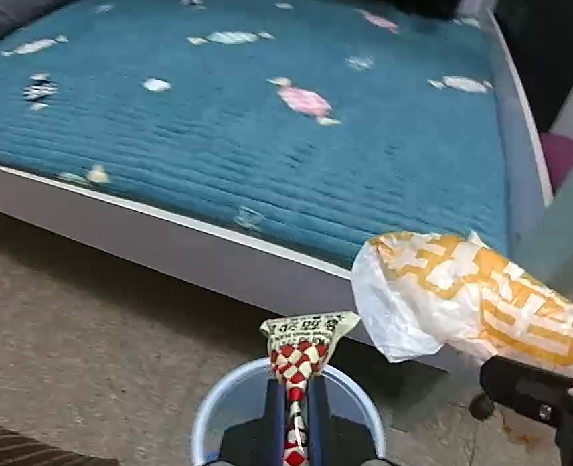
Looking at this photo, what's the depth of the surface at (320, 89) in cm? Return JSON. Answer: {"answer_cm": 69.1}
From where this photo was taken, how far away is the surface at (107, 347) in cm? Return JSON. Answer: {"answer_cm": 78.6}
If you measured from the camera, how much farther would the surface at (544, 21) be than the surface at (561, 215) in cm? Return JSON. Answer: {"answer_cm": 42.4}
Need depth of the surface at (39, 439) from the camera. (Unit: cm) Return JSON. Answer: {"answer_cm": 63.2}
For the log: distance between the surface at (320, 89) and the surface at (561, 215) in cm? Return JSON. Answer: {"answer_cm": 45.9}
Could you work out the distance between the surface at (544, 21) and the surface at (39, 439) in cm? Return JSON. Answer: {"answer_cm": 147.9}
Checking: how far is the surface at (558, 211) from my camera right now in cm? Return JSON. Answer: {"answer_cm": 37.1}
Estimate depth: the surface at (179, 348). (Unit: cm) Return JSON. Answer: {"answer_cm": 80.8}
